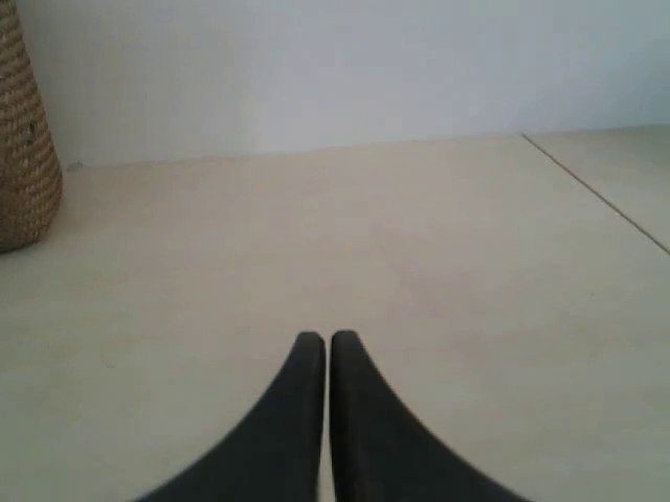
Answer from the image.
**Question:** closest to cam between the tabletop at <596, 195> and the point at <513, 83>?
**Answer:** Going with the tabletop at <596, 195>.

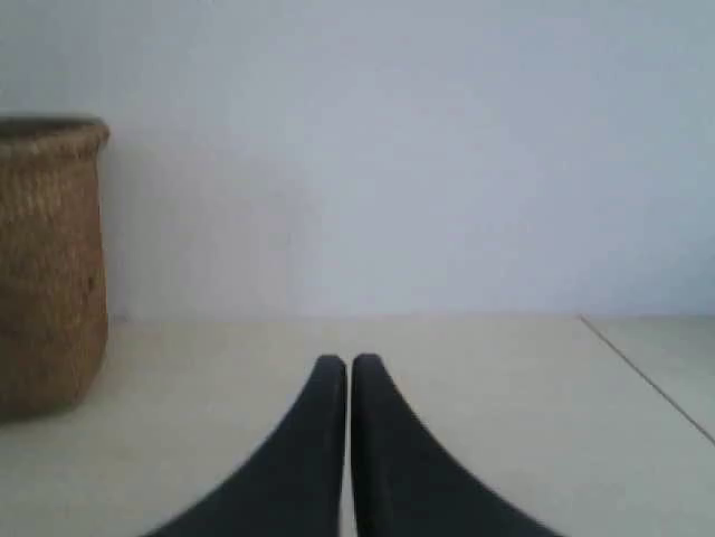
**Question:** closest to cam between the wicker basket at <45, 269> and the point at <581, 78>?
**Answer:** Going with the wicker basket at <45, 269>.

